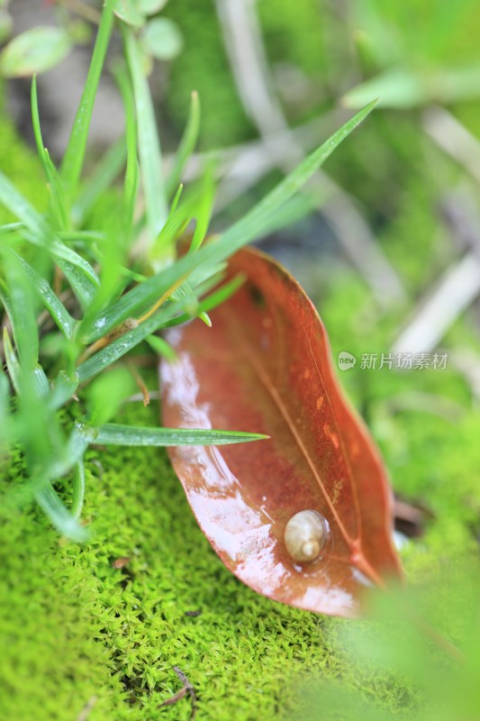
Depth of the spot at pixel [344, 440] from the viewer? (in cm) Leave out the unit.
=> 13.4
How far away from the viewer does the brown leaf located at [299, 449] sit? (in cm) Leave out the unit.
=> 14.2
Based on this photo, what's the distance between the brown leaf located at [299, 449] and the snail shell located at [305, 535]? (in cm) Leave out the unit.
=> 1.5
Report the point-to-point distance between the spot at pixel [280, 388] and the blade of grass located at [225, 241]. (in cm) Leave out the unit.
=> 2.9
